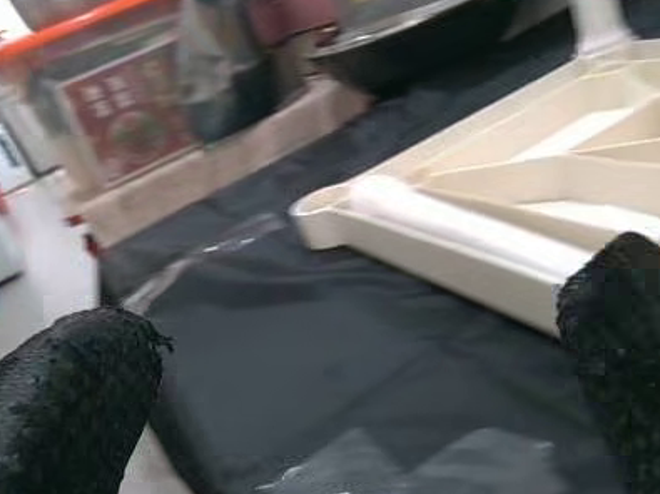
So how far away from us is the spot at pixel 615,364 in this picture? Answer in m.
About 0.085 metres.
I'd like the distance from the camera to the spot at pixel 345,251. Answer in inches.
Maybe 21.2 inches.
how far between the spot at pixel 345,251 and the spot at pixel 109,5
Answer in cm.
About 73.8 centimetres apart.
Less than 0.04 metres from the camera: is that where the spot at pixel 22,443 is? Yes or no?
no
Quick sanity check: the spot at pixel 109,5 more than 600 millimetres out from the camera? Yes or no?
yes
